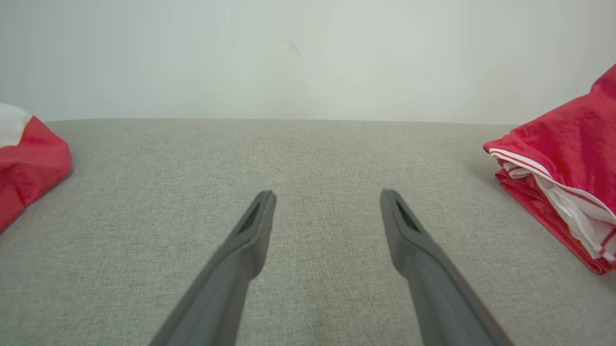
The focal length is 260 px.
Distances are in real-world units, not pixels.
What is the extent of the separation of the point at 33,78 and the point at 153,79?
0.750 feet

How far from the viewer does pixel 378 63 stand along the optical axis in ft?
1.991

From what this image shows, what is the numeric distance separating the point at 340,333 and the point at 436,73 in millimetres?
667

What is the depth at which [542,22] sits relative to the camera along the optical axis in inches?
23.85

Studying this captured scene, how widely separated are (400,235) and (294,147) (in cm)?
25.7

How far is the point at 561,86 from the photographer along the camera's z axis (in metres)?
0.717

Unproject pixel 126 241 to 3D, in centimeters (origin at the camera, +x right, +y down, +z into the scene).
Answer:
(-13.2, 5.0, 20.0)

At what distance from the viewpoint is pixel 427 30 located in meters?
0.578

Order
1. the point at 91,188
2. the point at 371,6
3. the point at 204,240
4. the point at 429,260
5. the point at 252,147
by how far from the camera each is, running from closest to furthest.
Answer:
1. the point at 429,260
2. the point at 204,240
3. the point at 91,188
4. the point at 252,147
5. the point at 371,6

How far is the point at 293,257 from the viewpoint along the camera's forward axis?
19.8 centimetres

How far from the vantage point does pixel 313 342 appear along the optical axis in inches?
6.15

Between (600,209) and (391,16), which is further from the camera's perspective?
(391,16)

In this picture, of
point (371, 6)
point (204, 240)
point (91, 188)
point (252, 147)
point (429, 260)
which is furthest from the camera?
point (371, 6)

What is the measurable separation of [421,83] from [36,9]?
80.6cm

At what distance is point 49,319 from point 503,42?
896 mm

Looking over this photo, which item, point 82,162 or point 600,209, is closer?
point 600,209

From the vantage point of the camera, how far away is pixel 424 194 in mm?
269

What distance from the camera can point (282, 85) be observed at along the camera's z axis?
600 mm

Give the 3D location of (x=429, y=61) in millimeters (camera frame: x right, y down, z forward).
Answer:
(297, -274, 620)

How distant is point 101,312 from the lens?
0.528 ft

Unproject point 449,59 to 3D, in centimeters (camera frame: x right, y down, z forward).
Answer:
(35.3, -28.2, 62.7)

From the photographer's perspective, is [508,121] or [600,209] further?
[508,121]

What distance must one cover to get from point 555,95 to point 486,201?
2.543 ft
